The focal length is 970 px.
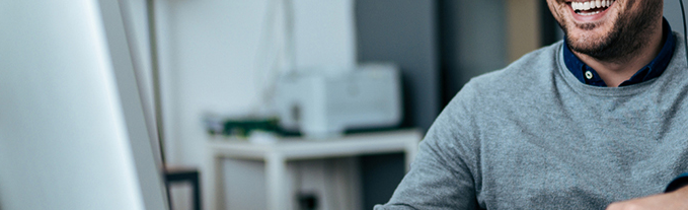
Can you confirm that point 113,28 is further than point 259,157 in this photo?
No

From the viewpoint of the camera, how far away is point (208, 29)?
3.98 metres

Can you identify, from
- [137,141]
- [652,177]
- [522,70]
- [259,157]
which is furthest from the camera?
[259,157]

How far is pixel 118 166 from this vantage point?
485mm

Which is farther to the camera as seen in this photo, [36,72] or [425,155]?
[425,155]

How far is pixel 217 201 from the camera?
12.9 feet

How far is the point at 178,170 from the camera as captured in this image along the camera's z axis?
322 centimetres

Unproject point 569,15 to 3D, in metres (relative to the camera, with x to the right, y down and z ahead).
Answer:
(0.30, -0.12, 1.28)

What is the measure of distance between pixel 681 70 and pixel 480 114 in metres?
0.27

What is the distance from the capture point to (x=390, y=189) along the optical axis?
400 centimetres

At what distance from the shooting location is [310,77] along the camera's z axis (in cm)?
362

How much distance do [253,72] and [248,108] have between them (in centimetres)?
15

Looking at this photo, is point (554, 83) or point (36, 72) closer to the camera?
point (36, 72)

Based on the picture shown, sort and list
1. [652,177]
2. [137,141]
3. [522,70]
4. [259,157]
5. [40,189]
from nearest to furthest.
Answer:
1. [137,141]
2. [40,189]
3. [652,177]
4. [522,70]
5. [259,157]

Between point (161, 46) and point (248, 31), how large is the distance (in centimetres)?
36

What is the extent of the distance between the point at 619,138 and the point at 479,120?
7.4 inches

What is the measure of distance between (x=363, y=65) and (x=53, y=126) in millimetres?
3747

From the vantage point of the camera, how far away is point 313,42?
13.8ft

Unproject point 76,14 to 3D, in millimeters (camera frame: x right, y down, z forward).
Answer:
(-125, -43, 487)

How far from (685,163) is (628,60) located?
193mm

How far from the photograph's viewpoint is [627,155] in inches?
46.3

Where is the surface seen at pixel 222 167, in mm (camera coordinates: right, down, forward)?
(-479, 253, 4027)

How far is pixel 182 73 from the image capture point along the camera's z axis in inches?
155
